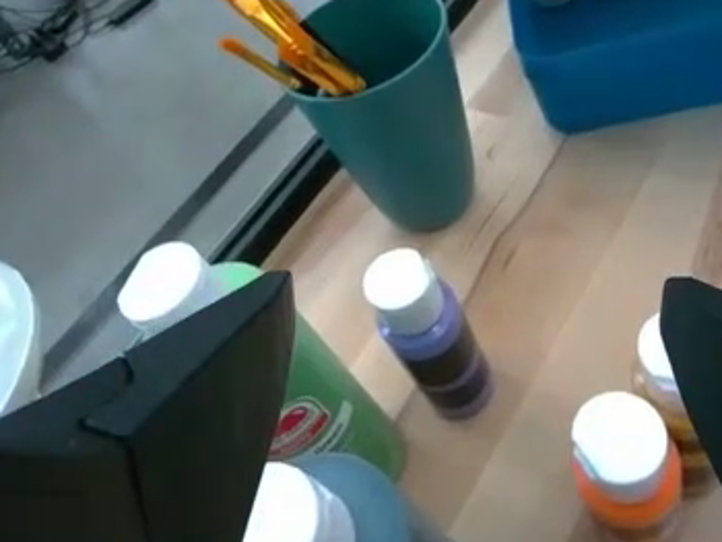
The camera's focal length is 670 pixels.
Query: If this photo were printed across a two-page spread, which page would the orange bottle at pixel (626,454) be on, left or right?
A) right
B) left
Result: A
Query: If this image were mirrored left-to-right, would the purple bottle at pixel (428,336) then be to the right or left of the orange bottle at pixel (626,454)?
A) right
B) left
Result: A
Query: If objects were handed over in order from the top of the image to the bottom, which of the orange bottle at pixel (626,454) or the purple bottle at pixel (428,336) would be handed over last?
A) the orange bottle
B) the purple bottle
Result: A
